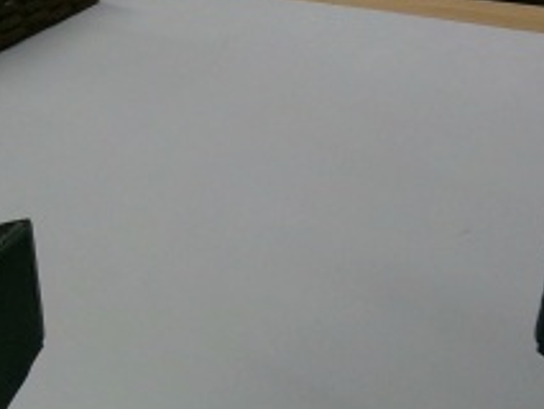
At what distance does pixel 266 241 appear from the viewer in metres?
0.272

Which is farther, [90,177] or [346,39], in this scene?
[346,39]

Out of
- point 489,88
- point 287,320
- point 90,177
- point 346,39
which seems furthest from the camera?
point 346,39

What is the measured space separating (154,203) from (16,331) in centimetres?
21.9

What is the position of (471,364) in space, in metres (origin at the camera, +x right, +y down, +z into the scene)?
(0.075, 0.060, 0.213)

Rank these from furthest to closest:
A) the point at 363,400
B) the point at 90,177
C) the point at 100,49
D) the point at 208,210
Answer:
the point at 100,49
the point at 90,177
the point at 208,210
the point at 363,400

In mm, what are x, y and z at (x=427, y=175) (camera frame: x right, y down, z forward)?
(82, -16, 300)

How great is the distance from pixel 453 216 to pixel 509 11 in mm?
285

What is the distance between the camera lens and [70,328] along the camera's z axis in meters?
0.242

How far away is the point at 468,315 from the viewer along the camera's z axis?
0.229 metres

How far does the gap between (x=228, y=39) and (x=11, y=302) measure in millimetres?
397

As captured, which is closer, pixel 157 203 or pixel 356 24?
pixel 157 203

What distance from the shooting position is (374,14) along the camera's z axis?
46.3 cm

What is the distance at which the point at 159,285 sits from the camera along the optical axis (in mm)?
257

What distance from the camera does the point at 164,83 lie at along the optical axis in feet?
1.338

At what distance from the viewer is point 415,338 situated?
0.223m

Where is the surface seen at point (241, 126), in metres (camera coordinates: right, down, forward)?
(-0.020, -0.049, 0.354)

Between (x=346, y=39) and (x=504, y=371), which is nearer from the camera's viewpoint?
(x=504, y=371)

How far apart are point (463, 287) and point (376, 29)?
263 mm

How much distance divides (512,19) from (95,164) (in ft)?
1.156

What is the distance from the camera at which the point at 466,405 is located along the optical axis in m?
0.201

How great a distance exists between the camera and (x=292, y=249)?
0.267 metres

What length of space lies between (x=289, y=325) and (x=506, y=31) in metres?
0.300
